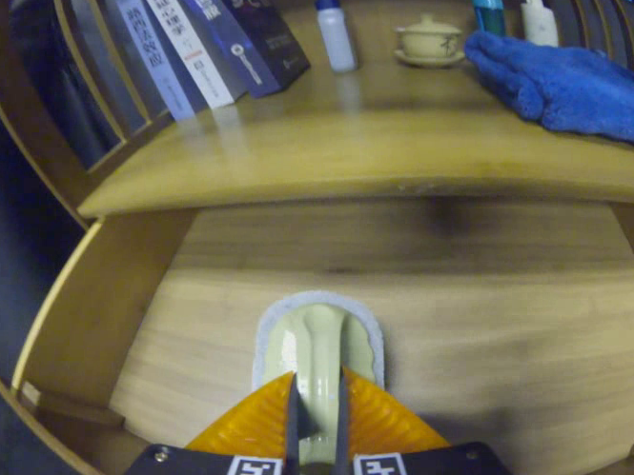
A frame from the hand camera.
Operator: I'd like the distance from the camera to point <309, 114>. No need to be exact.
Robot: 24 cm
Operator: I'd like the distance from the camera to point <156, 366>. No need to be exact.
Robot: 22 cm
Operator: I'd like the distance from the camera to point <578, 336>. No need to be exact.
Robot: 16 cm
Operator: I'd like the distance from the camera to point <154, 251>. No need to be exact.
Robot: 29 cm
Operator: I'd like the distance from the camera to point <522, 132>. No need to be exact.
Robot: 17 cm
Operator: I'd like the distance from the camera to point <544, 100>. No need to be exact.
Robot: 14 cm
